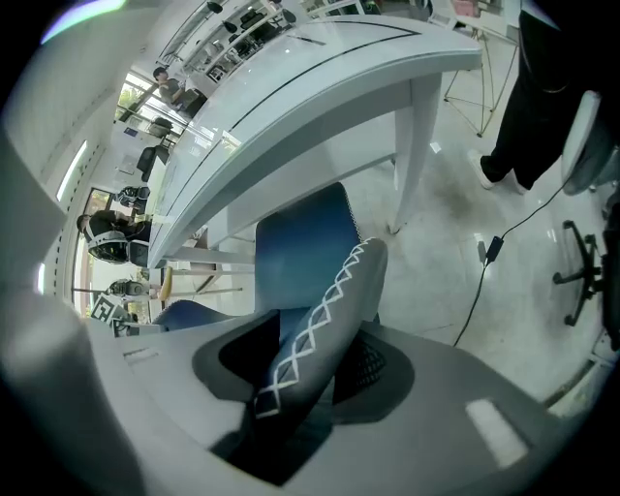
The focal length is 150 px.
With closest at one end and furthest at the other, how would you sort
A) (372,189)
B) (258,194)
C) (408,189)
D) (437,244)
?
(408,189) → (258,194) → (437,244) → (372,189)

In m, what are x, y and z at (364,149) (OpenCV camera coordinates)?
(0.115, -0.200, 0.262)

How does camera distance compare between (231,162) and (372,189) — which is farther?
(372,189)

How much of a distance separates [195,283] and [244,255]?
606mm

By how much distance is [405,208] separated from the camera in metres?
0.407

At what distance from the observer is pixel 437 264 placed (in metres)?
0.601

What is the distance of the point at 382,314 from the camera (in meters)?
0.702

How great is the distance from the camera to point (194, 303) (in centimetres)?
27.9

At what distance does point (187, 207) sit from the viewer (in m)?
0.157

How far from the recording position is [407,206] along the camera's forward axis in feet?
1.294

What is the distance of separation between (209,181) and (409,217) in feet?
2.799

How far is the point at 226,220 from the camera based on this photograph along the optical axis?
0.465 metres

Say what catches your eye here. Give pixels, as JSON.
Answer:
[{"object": "blue seat", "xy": [300, 242]}]

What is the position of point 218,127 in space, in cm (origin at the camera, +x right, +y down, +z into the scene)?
(-12.6, -16.6, 15.2)

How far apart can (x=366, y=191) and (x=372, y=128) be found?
59.8 cm

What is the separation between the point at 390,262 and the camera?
716 millimetres

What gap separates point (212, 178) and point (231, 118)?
88 mm
